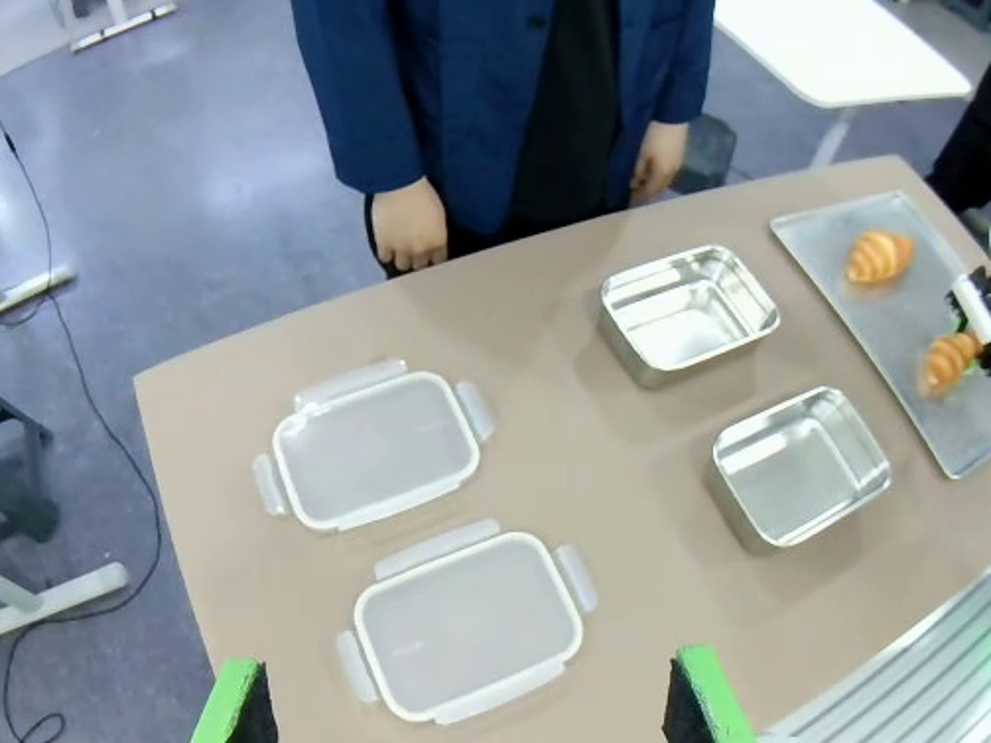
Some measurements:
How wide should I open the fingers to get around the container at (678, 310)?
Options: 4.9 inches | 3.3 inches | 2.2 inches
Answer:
4.9 inches
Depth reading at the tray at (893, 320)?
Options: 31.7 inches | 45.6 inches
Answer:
31.7 inches
